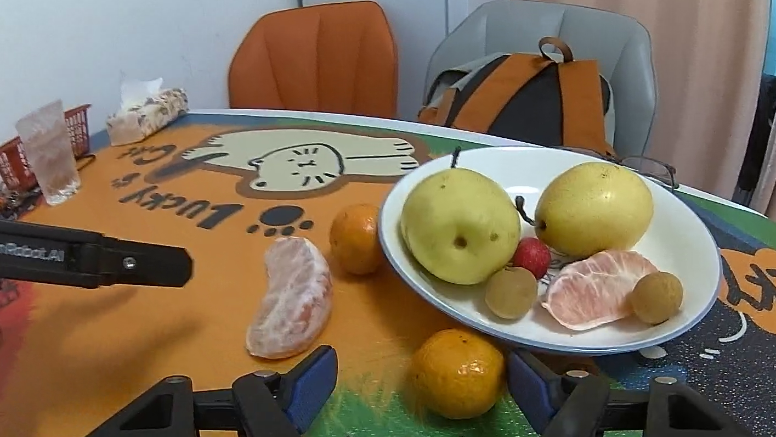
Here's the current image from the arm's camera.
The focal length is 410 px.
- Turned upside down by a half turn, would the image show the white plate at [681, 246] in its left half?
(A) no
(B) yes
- (B) yes
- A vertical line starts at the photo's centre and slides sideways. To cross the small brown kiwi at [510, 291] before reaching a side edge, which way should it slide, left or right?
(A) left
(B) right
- (B) right
